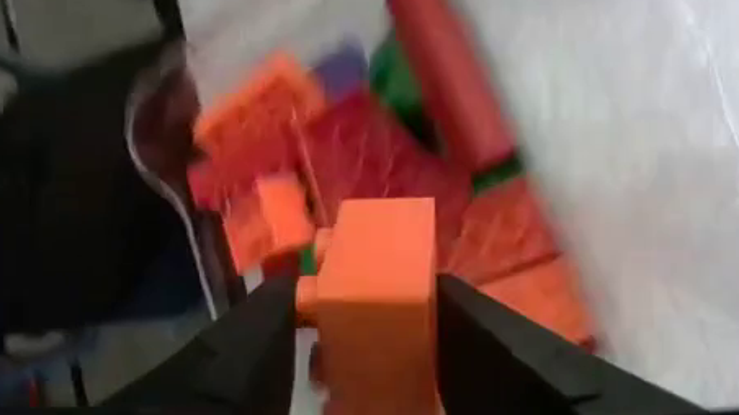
[request] Depth to the orange block located at <376, 263>, please. Round it.
[reply] 9 centimeters
[request] Who's farther from the camera here, the spot at pixel <300, 123> or the spot at pixel <125, 312>?
[reply] The spot at pixel <125, 312>
[request] What is the depth value of the spot at pixel <445, 291>? Round it.
[reply] 10 centimeters
